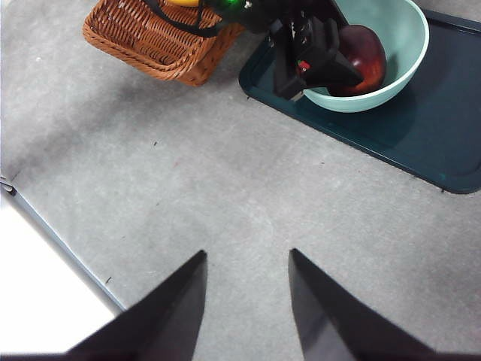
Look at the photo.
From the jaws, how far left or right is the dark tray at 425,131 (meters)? Right 0.159 meters
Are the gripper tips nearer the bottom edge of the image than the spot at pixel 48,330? No
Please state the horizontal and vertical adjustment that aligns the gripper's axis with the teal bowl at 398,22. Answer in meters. Right 0.137 meters, up 0.093 meters
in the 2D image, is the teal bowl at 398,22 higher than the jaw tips Yes
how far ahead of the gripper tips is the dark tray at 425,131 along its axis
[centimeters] Around 19.5 centimeters
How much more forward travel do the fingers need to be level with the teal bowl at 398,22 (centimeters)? Around 23.5 centimeters
